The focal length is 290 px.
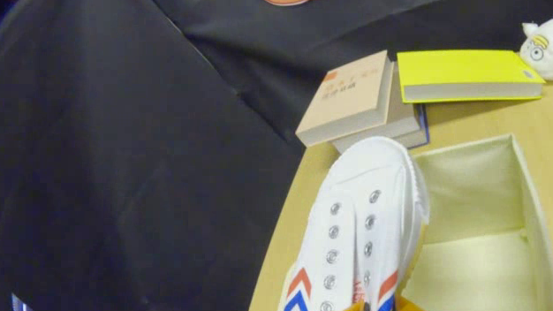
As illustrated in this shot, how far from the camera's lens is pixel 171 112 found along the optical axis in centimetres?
89.6

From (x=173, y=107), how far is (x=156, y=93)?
8.6cm

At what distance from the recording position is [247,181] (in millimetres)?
1025

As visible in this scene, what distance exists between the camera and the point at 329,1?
0.71 metres

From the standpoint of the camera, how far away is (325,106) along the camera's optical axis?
554 mm

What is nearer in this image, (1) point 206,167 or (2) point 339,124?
(2) point 339,124

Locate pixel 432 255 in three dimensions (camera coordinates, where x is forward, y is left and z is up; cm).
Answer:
(29.6, -18.8, -14.6)

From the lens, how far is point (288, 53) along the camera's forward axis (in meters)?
0.89

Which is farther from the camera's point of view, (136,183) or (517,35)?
(136,183)

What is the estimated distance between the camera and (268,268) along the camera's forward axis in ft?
1.69

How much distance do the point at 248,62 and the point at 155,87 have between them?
34.5 centimetres

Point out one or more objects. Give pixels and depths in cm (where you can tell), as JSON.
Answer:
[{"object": "open cream storage box", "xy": [535, 246]}, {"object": "white canvas shoe", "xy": [359, 238]}, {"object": "yellow book", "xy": [469, 76], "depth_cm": 38.8}]

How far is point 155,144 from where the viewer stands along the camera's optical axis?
842mm

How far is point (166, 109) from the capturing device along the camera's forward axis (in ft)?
2.90

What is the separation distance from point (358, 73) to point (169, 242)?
2.435ft

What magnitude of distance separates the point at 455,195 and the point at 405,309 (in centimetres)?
18.5

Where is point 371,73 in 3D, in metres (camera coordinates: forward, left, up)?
(0.546, -0.184, 0.198)

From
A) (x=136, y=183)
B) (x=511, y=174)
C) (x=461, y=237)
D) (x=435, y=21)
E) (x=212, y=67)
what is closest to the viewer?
(x=511, y=174)
